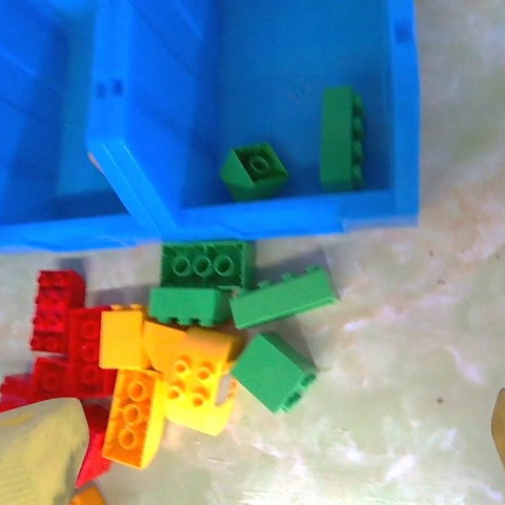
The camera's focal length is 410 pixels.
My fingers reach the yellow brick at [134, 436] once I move 102 millimetres left, 158 millimetres down and 131 millimetres forward.
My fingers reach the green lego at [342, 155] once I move 36 millimetres right, 21 millimetres up and 184 millimetres forward.
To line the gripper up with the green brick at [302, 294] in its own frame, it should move 11 millimetres right and 54 millimetres down.
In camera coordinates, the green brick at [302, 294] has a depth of 248 millimetres.
